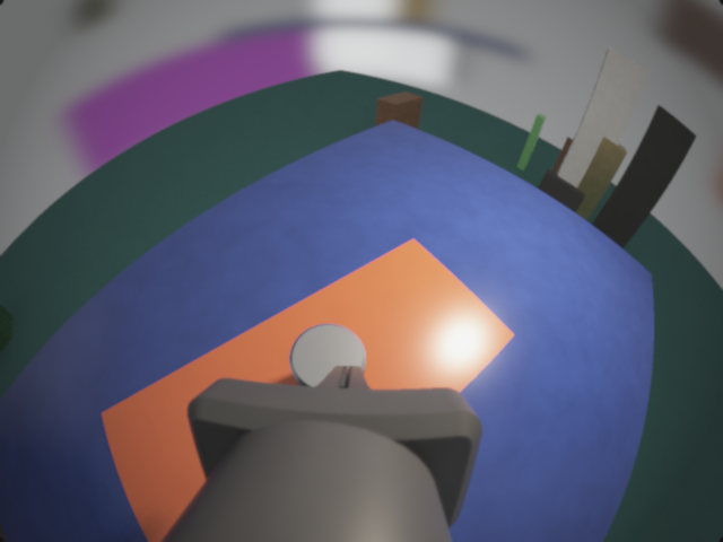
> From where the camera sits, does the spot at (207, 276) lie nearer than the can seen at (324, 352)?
No.
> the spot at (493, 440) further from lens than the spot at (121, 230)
No.
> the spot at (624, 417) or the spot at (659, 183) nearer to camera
The spot at (624, 417).
